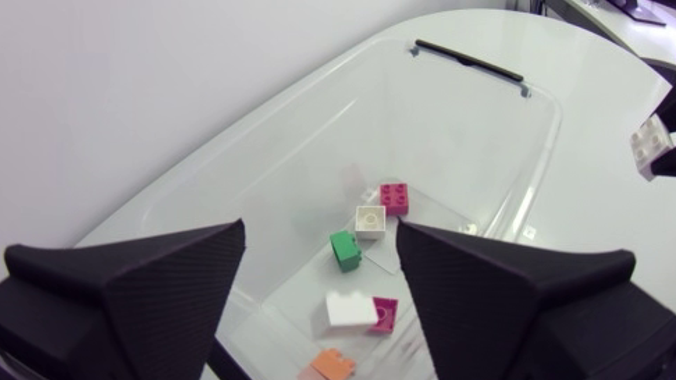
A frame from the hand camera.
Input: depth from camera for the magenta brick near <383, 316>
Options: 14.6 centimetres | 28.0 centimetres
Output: 28.0 centimetres
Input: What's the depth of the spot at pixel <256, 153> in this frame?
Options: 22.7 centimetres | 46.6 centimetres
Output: 22.7 centimetres
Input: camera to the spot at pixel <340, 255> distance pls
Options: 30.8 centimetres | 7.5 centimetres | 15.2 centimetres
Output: 30.8 centimetres
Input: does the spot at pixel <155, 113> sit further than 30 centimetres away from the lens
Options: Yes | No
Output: Yes
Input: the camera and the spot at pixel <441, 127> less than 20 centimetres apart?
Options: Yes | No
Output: No
